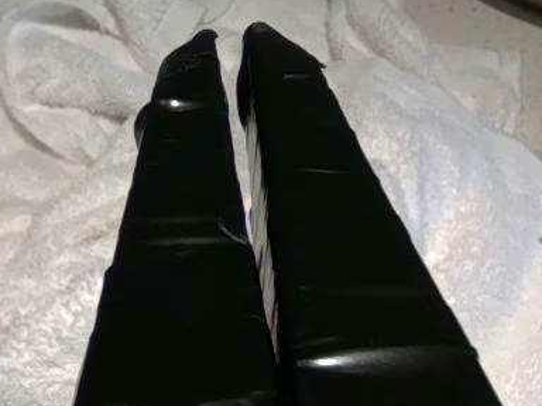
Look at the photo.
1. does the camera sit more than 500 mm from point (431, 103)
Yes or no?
No
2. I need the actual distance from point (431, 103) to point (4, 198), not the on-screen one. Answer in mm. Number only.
188
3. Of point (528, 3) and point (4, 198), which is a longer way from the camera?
point (528, 3)
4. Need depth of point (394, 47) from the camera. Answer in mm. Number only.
445
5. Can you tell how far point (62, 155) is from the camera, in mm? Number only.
388
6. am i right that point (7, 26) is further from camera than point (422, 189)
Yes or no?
Yes
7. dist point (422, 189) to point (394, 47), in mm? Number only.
100
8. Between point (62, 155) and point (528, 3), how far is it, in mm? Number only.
286
